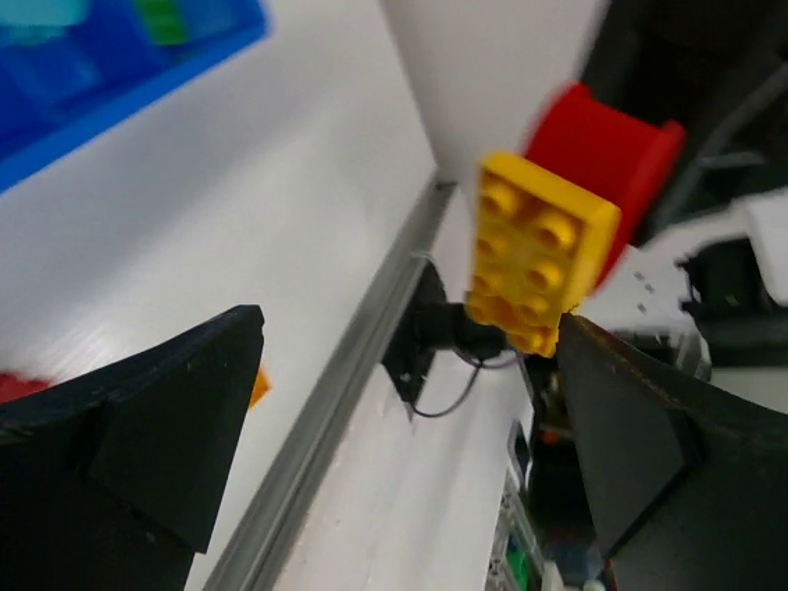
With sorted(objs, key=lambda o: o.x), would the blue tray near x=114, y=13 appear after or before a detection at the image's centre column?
before
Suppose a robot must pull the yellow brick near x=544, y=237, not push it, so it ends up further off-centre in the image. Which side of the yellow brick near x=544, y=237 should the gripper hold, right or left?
right
